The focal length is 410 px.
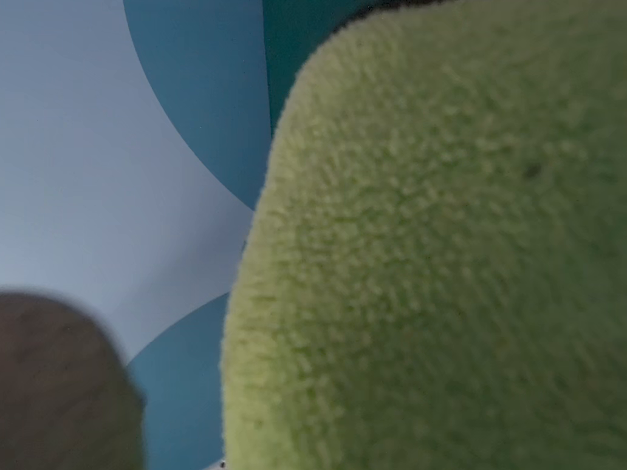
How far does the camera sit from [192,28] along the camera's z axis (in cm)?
70.5

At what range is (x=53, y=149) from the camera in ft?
2.10

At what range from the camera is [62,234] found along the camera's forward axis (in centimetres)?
66.6

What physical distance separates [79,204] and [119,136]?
0.12 metres

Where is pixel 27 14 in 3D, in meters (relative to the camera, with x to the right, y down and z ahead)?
(-0.398, -0.286, 0.600)

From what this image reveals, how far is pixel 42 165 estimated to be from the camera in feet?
2.09

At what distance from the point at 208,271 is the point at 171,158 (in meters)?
0.20

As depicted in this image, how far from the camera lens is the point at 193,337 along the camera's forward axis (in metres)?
0.81

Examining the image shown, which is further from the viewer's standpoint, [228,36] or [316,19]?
[228,36]

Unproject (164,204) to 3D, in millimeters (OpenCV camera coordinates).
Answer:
(-260, -49, 734)

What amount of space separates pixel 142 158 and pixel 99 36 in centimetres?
17.5

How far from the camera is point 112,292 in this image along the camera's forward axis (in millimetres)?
718

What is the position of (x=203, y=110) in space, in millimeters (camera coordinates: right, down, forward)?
(-191, -202, 735)

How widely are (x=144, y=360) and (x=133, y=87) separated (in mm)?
449

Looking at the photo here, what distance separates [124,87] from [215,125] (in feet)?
0.49

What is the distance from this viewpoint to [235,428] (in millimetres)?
70

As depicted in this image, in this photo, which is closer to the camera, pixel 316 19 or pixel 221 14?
pixel 316 19

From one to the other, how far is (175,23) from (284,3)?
0.18 metres

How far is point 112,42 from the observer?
65.6 cm

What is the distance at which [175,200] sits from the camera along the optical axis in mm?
742
